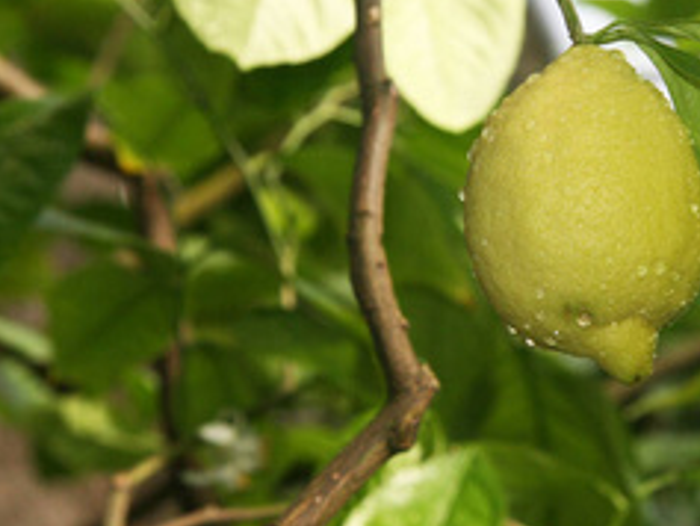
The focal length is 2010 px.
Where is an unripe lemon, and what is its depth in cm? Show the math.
Pixel: (589, 211)
Edge pixels: (568, 51), (609, 373)
Size in the image = sqrt((609 - 568)^2 + (373 - 51)^2) = 325 px
Actual size ≈ 8.2 cm
Depth = focal length * actual size / size in the image = 2010 * 8.2 / 325 = 50.7 cm
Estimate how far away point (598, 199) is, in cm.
50.0
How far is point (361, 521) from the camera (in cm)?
72.1
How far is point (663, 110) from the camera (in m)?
0.52
